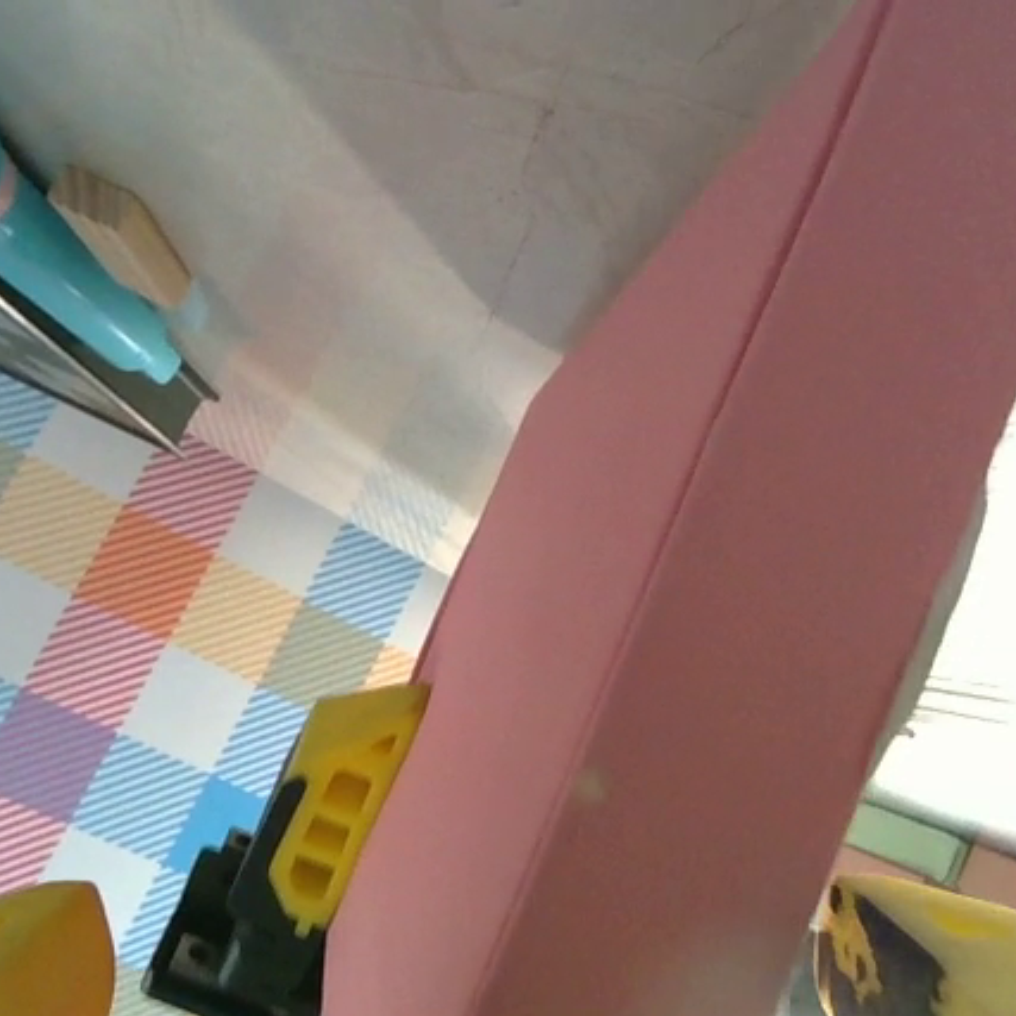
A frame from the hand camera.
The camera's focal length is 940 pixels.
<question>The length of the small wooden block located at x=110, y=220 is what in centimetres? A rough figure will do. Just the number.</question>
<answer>7</answer>
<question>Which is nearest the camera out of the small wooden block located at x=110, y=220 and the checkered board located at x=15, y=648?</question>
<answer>small wooden block</answer>
